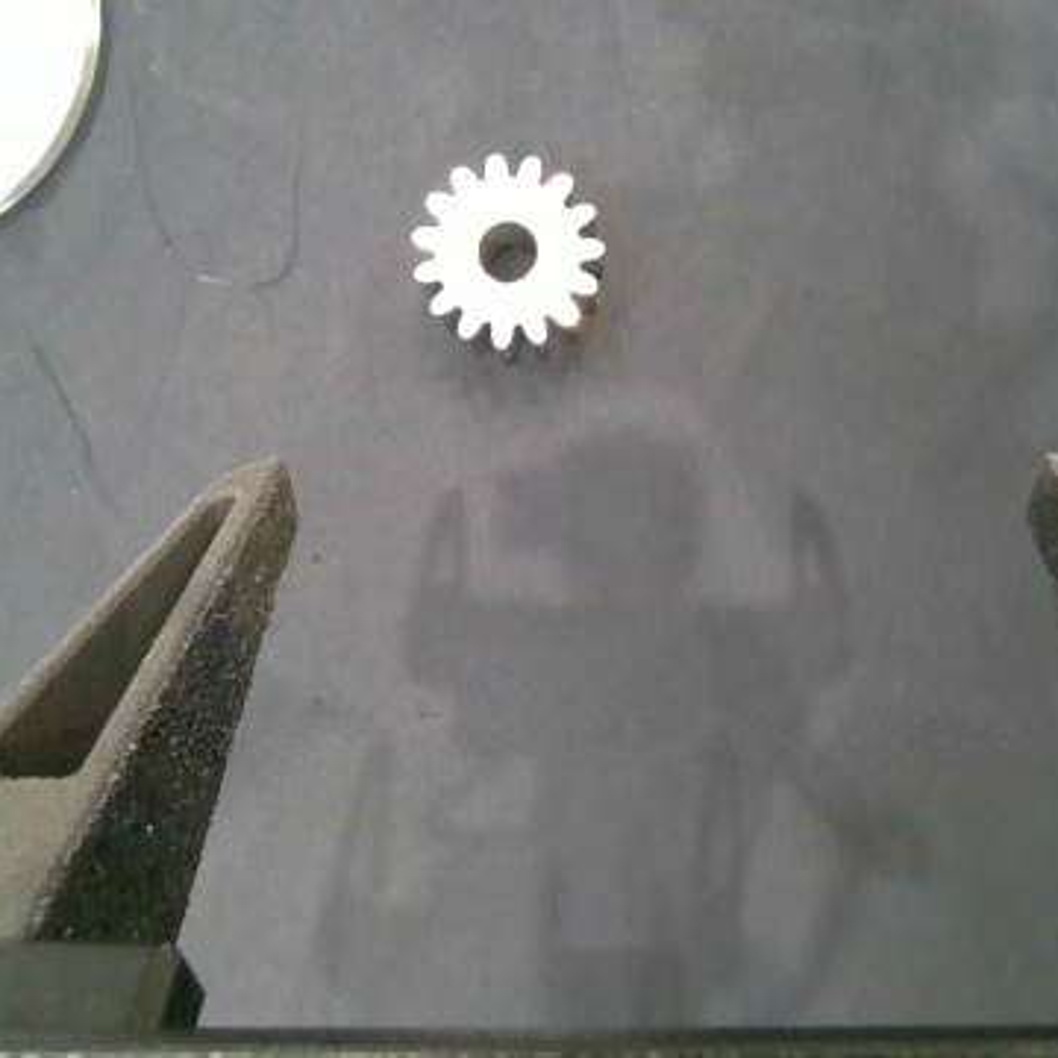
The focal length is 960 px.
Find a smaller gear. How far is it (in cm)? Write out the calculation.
Pixel: (512, 265)
Edge pixels: (472, 339), (543, 174)
Size in the image = sqrt((543 - 472)^2 + (339 - 174)^2) = 180 px
Real size: about 4.6 cm
Distance = focal length * real size / size in the image = 960 * 4.6 / 180 = 24.5 cm
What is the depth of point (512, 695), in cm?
29.0
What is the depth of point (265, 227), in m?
0.280
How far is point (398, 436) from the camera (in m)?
0.284
